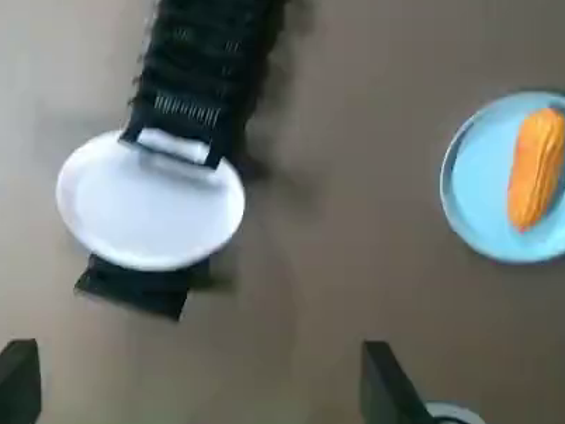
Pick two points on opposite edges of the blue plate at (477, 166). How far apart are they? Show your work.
True size ≈ 18.7 cm
Opposite edges: (529, 93), (529, 261)
Size in the image = 261 − 93 = 168 px
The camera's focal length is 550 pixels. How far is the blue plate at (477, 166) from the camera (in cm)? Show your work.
Distance from the camera = focal length × true size / size in the image = 550 × 18.7 / 168 = 61.2 cm
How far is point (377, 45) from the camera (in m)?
0.58
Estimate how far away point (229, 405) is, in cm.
68.2
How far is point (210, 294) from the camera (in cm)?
65.5
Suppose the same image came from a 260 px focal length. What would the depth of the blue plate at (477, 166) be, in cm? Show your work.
Distance from the camera = focal length × true size / size in the image = 260 × 18.7 / 168 = 28.9 cm
